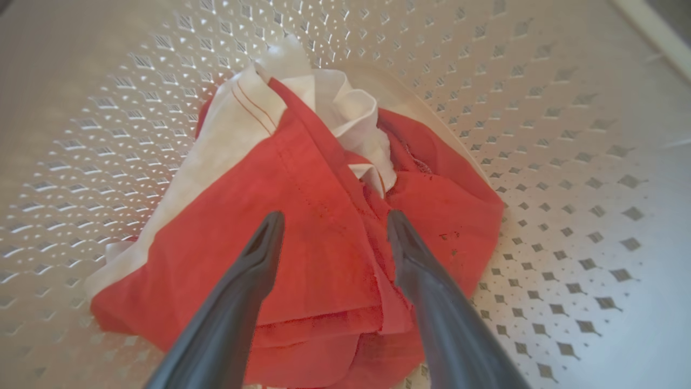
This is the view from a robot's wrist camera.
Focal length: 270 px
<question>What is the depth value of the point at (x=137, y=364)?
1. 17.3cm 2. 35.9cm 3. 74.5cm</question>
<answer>1.</answer>
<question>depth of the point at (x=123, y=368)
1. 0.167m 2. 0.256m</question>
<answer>1.</answer>
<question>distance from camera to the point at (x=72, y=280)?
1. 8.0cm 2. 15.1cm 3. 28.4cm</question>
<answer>2.</answer>
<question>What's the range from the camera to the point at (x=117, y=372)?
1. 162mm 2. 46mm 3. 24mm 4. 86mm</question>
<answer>1.</answer>
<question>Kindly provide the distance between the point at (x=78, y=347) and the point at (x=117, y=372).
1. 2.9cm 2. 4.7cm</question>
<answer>1.</answer>
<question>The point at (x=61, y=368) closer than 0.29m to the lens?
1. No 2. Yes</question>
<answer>2.</answer>
